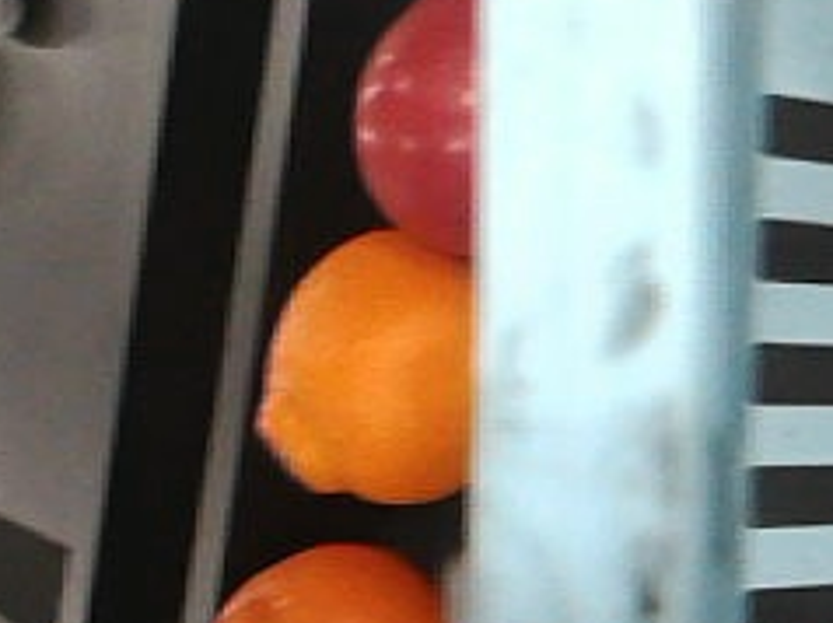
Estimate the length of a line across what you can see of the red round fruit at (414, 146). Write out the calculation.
True span: about 7.5 cm
Edge pixels: (414, 1), (414, 236)
Span in pixels = 236 - 1 = 235 px
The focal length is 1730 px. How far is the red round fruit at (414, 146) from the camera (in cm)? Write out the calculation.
Distance = focal length * true span / span in pixels = 1730 * 7.5 / 235 = 55.2 cm
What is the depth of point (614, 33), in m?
0.077
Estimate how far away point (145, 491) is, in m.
0.739
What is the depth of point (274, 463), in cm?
65.9
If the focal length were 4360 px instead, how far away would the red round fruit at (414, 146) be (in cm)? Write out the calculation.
Distance = focal length * true span / span in pixels = 4360 * 7.5 / 235 = 139.1 cm
